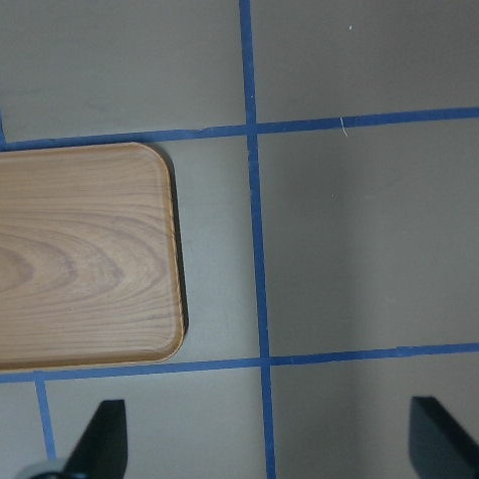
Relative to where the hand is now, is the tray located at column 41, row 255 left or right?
Left.
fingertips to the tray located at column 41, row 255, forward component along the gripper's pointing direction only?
Around 31.2 cm.
